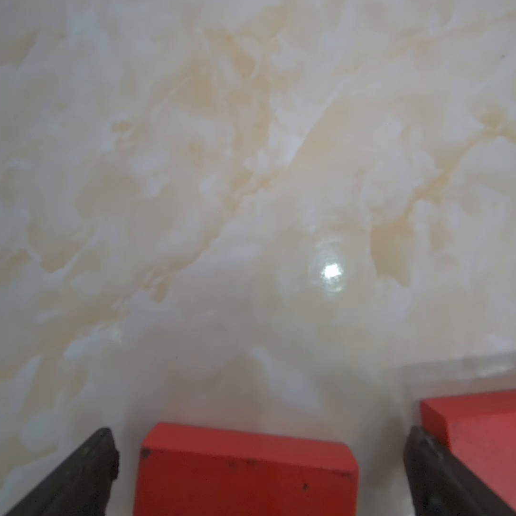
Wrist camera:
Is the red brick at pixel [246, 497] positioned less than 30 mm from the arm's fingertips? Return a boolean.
true

